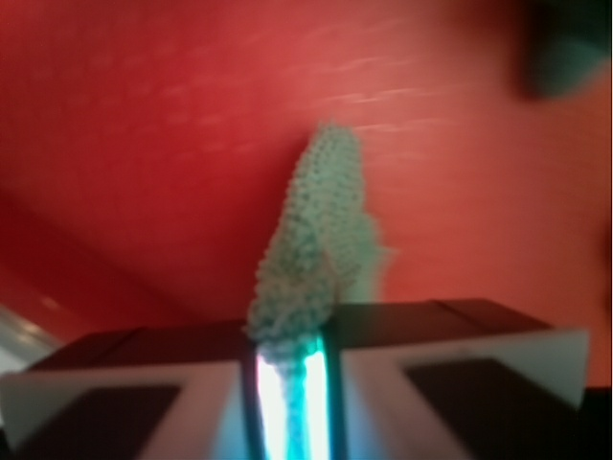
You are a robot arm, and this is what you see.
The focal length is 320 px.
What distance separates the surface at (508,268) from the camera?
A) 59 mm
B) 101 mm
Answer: B)
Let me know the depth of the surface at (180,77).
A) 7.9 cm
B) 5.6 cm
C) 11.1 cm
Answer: A)
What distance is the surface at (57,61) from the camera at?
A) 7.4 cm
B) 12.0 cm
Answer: A)
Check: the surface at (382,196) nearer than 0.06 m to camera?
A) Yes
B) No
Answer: B)
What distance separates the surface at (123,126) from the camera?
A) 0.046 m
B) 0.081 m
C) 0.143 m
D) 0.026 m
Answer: B)
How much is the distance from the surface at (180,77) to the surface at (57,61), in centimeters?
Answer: 3.1 cm
